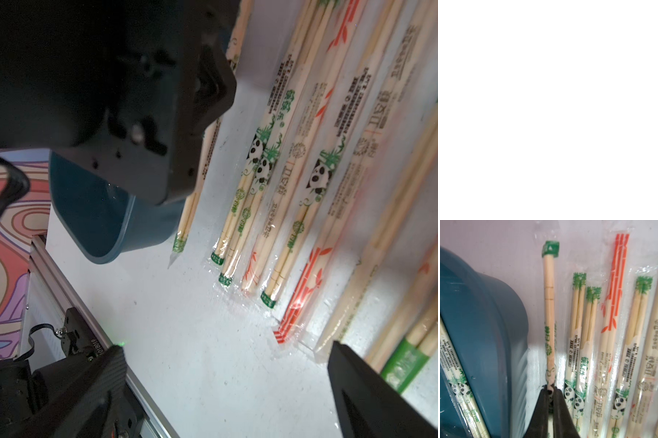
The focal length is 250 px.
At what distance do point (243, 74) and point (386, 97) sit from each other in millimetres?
107

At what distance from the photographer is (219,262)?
20.3cm

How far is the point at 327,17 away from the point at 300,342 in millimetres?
195

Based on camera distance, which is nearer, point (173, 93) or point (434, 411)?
point (173, 93)

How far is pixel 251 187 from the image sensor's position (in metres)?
0.185

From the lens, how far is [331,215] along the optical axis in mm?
147

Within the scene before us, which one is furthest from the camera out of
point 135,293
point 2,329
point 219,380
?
point 2,329

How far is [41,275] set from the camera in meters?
0.465

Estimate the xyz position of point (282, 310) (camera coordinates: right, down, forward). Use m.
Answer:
(0.045, 0.060, 0.170)

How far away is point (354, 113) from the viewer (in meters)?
0.141

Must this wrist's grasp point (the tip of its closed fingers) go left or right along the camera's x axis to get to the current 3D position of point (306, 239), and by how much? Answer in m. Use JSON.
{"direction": "right", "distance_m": 0.053}

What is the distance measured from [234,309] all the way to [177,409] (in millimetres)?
124

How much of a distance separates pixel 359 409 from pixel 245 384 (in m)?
0.128

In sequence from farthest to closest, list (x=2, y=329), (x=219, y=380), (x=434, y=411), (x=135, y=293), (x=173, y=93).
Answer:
1. (x=2, y=329)
2. (x=135, y=293)
3. (x=219, y=380)
4. (x=434, y=411)
5. (x=173, y=93)

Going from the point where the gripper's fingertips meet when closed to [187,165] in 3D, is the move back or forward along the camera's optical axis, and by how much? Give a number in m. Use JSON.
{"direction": "back", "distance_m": 0.017}

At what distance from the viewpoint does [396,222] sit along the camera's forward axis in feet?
0.412

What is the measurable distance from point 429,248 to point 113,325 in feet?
1.072

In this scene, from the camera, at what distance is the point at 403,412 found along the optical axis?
6.4 cm

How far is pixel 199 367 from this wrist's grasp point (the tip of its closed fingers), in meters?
0.147

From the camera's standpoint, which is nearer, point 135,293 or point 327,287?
point 327,287

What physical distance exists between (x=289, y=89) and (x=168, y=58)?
12.7 centimetres

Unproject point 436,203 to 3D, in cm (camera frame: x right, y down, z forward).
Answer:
(10.9, -0.8, 11.7)

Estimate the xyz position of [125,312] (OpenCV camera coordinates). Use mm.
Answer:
(-111, 103, 298)

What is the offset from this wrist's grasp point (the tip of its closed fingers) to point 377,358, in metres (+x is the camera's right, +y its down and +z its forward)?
(0.081, 0.020, 0.034)

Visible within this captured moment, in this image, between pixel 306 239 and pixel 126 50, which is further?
pixel 306 239

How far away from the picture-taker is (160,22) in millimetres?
64

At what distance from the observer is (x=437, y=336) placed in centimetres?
11.5
